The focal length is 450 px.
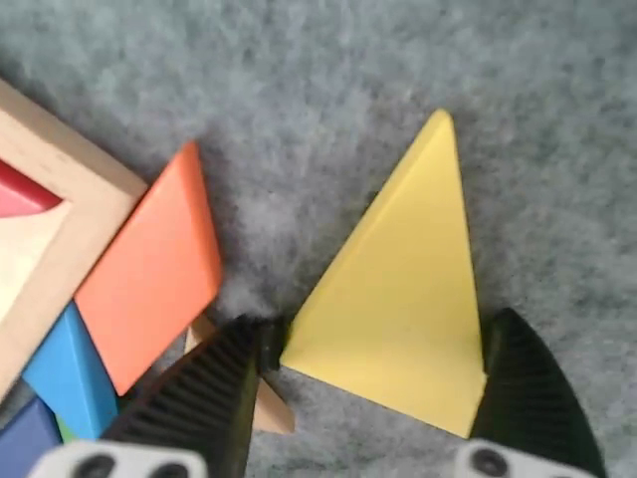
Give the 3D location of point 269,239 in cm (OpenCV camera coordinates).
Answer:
(-1.3, 0.0, 10.0)

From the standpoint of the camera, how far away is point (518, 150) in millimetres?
86

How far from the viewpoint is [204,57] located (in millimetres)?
81

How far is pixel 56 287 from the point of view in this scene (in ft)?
0.34

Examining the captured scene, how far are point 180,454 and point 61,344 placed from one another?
57 millimetres

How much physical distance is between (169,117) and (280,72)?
0.02m

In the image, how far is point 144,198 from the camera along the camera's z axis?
9.3 cm

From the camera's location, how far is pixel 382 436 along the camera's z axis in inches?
5.22

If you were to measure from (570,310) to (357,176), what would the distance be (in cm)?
5.8

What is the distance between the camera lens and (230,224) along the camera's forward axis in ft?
0.33

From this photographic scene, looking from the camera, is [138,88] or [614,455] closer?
[138,88]

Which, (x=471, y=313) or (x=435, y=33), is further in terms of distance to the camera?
(x=471, y=313)

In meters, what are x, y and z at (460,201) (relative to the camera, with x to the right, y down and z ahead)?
(0.026, -0.007, 0.088)

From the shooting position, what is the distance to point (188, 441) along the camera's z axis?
0.08 m

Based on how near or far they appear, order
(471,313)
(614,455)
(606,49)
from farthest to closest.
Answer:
1. (614,455)
2. (471,313)
3. (606,49)

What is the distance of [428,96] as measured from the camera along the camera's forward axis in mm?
82

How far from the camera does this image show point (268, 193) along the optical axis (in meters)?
0.09

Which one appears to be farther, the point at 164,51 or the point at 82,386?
the point at 82,386

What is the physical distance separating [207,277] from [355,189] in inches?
1.47

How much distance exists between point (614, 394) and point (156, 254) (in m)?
0.12

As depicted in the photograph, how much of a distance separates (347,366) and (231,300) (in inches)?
1.33

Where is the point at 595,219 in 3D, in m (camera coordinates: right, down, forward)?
(0.054, -0.004, 0.091)

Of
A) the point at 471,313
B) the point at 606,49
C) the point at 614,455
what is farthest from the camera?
the point at 614,455
